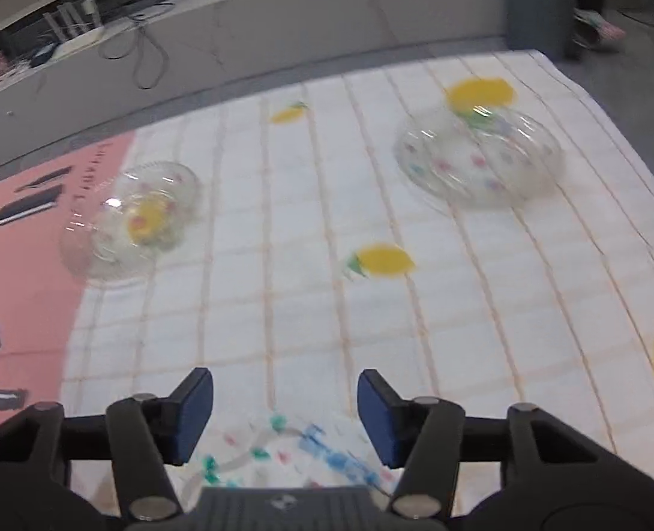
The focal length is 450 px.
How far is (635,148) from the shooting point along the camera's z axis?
91.9cm

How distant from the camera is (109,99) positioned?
4.450ft

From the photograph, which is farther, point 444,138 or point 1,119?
point 1,119

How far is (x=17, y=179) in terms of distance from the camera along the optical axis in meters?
0.51

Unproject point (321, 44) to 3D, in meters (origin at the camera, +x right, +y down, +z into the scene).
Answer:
(-0.005, -0.725, 1.358)

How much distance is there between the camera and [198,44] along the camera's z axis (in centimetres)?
129.0

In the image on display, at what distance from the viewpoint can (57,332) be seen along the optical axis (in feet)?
1.06

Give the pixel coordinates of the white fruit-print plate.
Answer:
[294,453]

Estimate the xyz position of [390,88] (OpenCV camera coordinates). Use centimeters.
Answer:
(7.3, -19.4, 46.6)

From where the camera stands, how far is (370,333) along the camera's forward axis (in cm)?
28.2

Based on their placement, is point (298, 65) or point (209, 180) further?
point (298, 65)

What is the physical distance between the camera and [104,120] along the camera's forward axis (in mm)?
1408

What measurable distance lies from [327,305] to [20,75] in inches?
64.11

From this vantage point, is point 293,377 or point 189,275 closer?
point 293,377

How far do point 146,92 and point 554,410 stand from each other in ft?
4.97

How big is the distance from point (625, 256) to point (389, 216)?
0.619 ft

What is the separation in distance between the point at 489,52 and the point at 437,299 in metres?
1.32

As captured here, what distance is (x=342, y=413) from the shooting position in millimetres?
251
